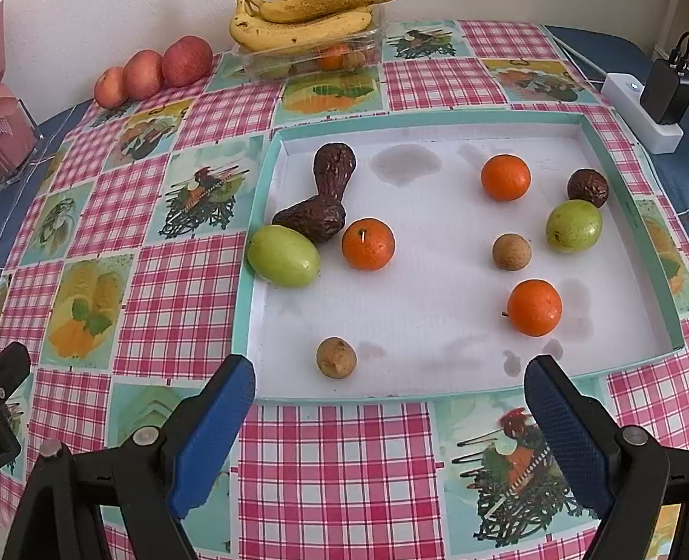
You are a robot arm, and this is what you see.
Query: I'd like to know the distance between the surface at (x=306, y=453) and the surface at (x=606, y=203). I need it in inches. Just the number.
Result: 11.9
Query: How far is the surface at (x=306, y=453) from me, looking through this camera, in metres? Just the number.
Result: 0.213
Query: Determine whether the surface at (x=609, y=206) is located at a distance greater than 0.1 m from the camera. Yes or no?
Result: yes
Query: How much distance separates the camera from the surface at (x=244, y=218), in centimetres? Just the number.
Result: 31.2
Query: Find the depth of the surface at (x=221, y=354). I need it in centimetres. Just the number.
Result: 25.5
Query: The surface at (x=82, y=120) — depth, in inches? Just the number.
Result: 19.9
